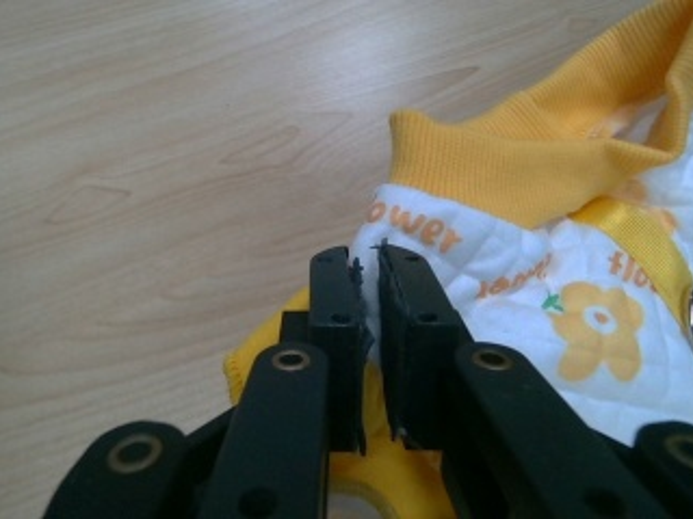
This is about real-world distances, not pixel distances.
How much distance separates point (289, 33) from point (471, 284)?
18.8 cm

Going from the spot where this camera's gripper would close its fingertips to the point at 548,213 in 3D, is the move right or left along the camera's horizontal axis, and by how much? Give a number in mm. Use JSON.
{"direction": "right", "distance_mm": 52}

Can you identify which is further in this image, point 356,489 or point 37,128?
point 37,128

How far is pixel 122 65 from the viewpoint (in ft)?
0.717

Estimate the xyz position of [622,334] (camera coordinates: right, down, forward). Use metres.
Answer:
(0.064, 0.017, 0.114)

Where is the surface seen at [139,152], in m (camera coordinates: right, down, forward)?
(-0.086, -0.044, 0.189)

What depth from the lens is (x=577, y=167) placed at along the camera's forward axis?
0.134 m

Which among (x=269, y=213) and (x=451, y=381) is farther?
(x=269, y=213)

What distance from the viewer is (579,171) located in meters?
0.135

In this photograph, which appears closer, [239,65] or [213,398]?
[213,398]

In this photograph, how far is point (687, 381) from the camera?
116 mm

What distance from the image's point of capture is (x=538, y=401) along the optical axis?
0.207ft

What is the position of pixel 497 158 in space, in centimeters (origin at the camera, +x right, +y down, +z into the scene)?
(3.7, -2.5, 11.9)

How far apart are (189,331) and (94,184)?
7.8cm

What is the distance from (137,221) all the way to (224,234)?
33 mm

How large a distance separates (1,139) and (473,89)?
20.9 cm

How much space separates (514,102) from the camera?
14.7cm

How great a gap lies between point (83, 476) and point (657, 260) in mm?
147

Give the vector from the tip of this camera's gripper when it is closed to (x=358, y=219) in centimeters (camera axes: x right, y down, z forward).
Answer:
(0.2, -1.7, 6.5)

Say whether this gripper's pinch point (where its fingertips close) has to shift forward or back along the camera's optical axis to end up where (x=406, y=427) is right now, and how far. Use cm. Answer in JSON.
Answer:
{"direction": "back", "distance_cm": 3.0}

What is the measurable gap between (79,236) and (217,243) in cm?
5.1

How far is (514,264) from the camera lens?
11.4cm

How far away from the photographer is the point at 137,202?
0.175 m

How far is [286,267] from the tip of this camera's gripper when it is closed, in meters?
0.057

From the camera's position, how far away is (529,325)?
108 mm

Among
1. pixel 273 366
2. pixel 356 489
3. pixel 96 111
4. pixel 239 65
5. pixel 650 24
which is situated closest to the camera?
pixel 273 366

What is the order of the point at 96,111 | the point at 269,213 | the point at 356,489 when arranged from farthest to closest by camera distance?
1. the point at 96,111
2. the point at 269,213
3. the point at 356,489
